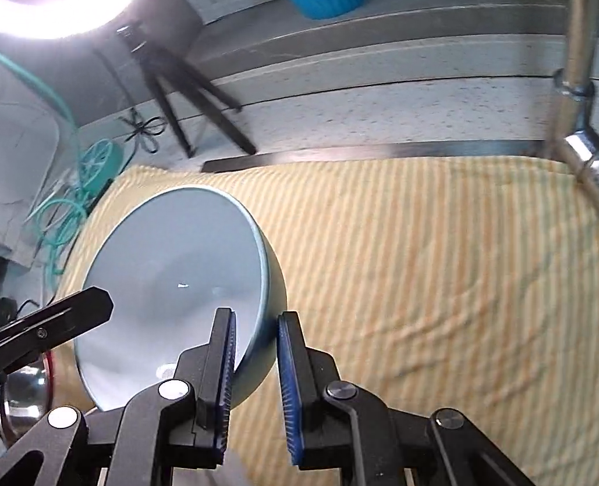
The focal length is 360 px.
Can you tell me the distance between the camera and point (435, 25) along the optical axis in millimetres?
300

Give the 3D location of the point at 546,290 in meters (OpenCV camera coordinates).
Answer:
(0.165, 0.032, 0.197)

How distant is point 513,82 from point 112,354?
423mm

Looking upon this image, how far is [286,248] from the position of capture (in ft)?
0.975

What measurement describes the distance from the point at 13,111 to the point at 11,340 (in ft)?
2.112

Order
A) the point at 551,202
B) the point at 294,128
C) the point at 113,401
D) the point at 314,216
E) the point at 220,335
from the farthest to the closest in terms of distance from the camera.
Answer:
the point at 294,128
the point at 314,216
the point at 551,202
the point at 113,401
the point at 220,335

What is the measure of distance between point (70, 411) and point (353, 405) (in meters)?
0.064

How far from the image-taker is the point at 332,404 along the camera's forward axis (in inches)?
3.07

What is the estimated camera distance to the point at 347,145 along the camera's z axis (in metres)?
0.365

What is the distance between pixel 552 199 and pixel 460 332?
0.397ft

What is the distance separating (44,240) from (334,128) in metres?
0.571

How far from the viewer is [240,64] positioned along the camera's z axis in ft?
1.359

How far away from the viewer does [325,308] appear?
25.8 centimetres

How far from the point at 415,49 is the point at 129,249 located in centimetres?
33.6

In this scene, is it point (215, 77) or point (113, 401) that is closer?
point (113, 401)

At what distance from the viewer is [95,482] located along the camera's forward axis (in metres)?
0.057

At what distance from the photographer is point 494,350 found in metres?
0.198

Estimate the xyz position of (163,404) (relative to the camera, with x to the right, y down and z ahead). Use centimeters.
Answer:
(-2.9, 3.6, 7.0)

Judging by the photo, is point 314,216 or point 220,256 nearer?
point 220,256

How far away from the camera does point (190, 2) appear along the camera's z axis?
0.439 meters

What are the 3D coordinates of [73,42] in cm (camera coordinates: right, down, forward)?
(-33.1, -30.7, 40.2)

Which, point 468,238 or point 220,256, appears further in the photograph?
point 468,238

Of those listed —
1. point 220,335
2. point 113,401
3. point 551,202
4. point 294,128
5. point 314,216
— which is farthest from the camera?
point 294,128
